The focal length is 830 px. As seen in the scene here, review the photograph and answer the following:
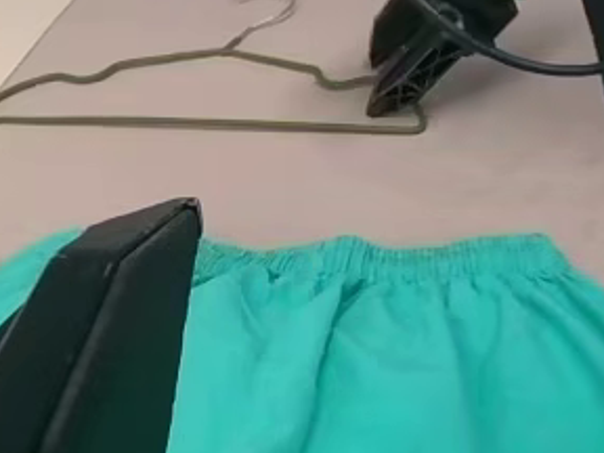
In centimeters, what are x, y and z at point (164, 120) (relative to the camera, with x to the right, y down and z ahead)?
(-7.9, -6.2, 48.2)

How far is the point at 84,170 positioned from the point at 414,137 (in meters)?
0.178

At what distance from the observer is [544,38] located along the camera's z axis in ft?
1.702

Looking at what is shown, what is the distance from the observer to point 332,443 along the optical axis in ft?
0.945

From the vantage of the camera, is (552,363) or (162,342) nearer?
(162,342)

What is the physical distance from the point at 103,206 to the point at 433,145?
17.4 centimetres

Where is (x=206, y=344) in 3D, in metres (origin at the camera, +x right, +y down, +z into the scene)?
(-0.036, 0.044, 0.320)

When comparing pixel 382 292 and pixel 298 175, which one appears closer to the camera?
pixel 382 292

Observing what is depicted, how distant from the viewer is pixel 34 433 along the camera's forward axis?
0.064m

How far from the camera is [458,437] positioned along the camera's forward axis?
0.283 m

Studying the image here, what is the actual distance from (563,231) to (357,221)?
97mm

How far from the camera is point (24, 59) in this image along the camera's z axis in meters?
0.560

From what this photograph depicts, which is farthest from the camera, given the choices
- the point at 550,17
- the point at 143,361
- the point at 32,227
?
the point at 550,17

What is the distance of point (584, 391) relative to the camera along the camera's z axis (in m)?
0.299

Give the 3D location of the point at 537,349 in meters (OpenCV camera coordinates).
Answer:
(0.089, 0.047, 0.312)

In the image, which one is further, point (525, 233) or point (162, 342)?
point (525, 233)

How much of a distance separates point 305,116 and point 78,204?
0.134 meters

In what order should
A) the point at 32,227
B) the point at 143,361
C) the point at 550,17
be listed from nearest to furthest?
the point at 143,361 → the point at 32,227 → the point at 550,17

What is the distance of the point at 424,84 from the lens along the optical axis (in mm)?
466

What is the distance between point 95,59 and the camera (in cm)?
55.1

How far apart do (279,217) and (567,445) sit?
0.181m

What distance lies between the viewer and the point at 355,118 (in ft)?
1.538

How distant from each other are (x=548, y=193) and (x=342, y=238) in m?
0.111
